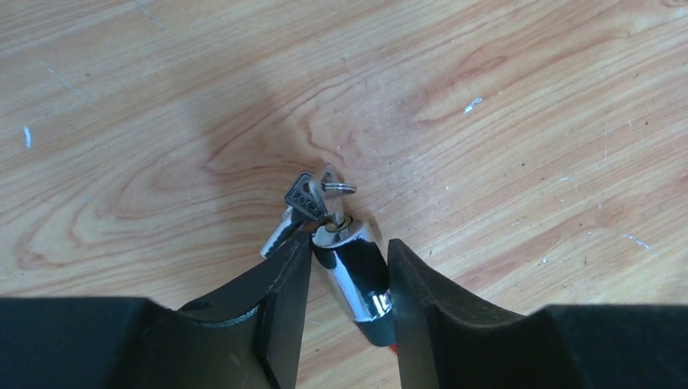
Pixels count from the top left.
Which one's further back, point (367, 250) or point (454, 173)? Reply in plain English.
It's point (454, 173).

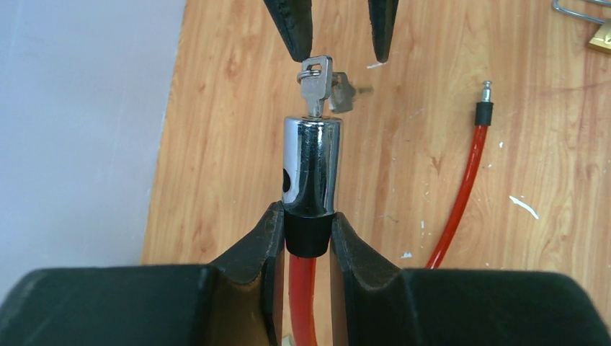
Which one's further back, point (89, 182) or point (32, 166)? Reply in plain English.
It's point (89, 182).

